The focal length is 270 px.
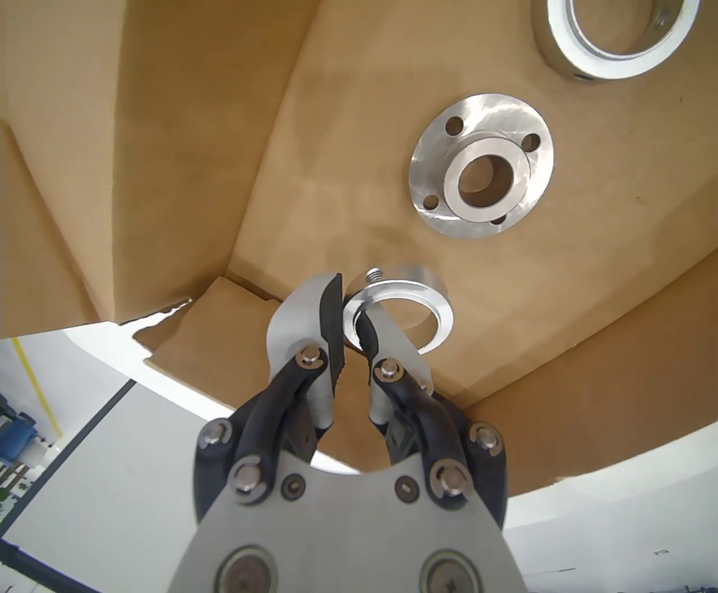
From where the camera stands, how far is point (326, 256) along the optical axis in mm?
154

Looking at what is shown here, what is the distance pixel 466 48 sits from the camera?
0.092 m

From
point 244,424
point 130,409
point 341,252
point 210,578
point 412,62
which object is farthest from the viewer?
point 130,409

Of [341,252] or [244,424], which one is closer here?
[244,424]

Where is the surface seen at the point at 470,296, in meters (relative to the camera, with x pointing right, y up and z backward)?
(0.066, 0.002, -0.147)

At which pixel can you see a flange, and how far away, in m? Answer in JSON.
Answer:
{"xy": [481, 173], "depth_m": 0.113}

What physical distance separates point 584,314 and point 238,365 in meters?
0.189

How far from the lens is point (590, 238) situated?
11.8 centimetres

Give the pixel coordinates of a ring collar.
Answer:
[441,314]

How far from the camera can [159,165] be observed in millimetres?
94

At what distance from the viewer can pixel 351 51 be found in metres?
0.101

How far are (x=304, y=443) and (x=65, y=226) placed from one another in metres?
0.164

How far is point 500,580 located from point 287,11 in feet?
0.553

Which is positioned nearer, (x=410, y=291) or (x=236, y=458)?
(x=236, y=458)

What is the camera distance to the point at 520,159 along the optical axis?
9.0 centimetres

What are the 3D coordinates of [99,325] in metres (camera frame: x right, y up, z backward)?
(-0.253, -0.026, -0.258)

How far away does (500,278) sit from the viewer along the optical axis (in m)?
0.138

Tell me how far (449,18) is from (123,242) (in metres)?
0.149

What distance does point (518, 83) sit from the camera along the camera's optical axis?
9.4cm
